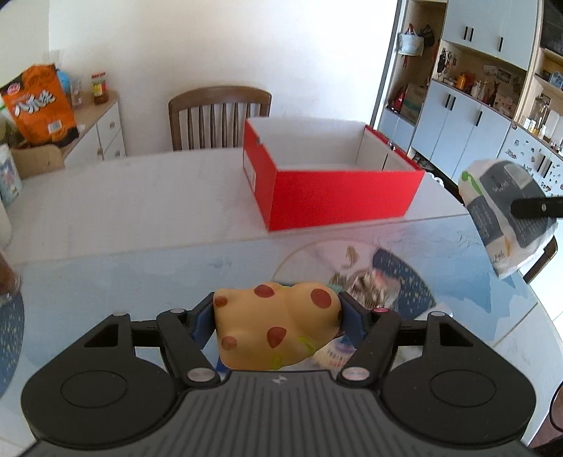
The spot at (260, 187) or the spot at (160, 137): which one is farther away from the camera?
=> The spot at (160, 137).
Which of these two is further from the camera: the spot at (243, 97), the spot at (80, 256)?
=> The spot at (243, 97) is the more distant one.
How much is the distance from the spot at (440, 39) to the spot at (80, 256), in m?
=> approx 2.85 meters
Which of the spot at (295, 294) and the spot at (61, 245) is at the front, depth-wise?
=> The spot at (295, 294) sits closer.
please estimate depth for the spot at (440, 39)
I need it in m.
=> About 1.58 meters from the camera.
